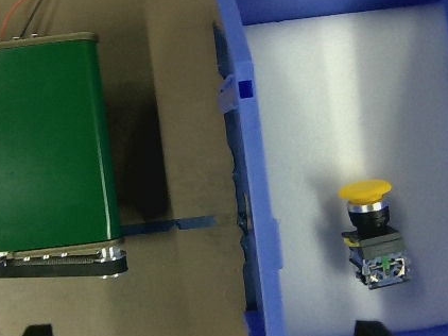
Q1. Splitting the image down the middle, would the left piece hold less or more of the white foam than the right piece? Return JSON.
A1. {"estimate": "less"}

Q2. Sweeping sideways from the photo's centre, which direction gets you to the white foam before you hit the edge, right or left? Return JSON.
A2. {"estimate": "right"}

